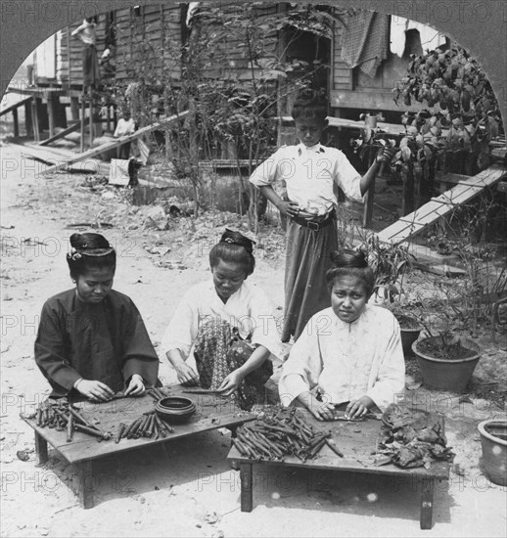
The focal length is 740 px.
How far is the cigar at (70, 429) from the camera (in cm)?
387.1
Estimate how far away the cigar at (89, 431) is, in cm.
385.0
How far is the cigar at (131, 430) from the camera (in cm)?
386.5
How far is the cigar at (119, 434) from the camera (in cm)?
383.7
